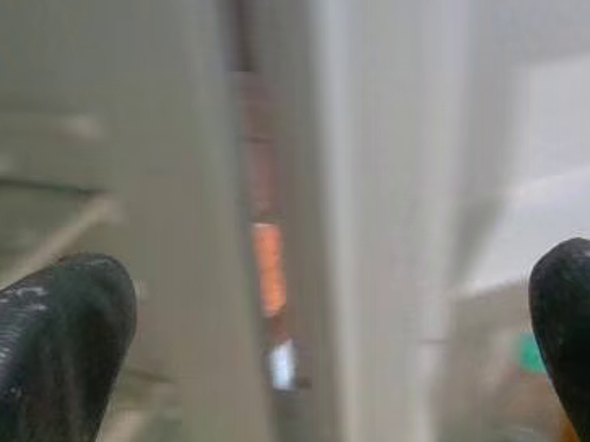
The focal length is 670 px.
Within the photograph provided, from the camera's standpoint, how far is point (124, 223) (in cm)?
42.9

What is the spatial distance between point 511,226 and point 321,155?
131mm

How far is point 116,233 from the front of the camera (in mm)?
435

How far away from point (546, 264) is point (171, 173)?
321 millimetres

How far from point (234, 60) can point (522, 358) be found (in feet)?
0.972

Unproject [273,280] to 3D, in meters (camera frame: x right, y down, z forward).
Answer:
(-0.014, 0.039, 0.423)

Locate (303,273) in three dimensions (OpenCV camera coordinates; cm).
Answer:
(0.5, 3.3, 41.0)

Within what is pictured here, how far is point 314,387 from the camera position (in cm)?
46.2

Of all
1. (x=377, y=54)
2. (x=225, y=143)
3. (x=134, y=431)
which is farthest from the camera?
(x=134, y=431)

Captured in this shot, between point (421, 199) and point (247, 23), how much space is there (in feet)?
0.410

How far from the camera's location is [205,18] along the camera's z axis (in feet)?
1.107

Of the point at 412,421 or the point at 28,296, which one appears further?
the point at 412,421

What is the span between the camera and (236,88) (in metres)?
0.360

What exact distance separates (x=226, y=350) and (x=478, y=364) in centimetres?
18.1

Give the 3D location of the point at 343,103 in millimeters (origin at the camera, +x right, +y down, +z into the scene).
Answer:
(24, -58, 333)

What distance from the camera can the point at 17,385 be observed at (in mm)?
64

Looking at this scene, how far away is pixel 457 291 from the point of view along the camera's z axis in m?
0.363

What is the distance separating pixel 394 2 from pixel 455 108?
5.1 cm

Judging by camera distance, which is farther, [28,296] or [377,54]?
[377,54]

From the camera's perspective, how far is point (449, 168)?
0.293 m

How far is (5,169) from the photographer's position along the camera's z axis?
434 millimetres

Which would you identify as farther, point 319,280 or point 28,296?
point 319,280

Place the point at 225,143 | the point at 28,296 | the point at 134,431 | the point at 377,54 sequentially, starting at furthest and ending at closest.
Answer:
the point at 134,431 > the point at 225,143 > the point at 377,54 > the point at 28,296
